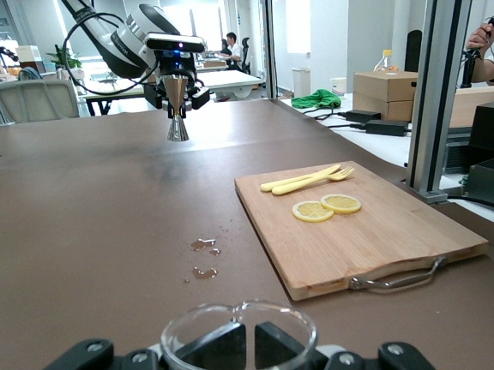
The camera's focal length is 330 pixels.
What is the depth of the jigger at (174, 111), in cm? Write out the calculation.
Physical size ~ 14.0 cm
Endpoints: (174, 74), (175, 140)
Apparent size = sqrt((175 - 174)**2 + (140 - 74)**2) = 66 px
Distance = focal length * physical size / apparent size = 330 * 14.0 / 66 = 70.0 cm
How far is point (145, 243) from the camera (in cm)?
44.7
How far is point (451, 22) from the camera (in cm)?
42.2
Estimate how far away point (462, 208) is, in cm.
48.4
